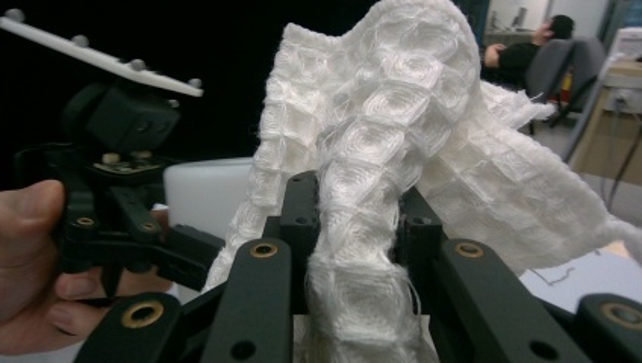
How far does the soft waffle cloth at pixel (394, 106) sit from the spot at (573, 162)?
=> 169.9 cm.
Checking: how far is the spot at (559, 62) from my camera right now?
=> 292.5 cm.
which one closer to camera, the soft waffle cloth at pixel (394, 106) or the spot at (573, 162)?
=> The soft waffle cloth at pixel (394, 106).
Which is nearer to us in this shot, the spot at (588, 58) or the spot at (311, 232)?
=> The spot at (311, 232).
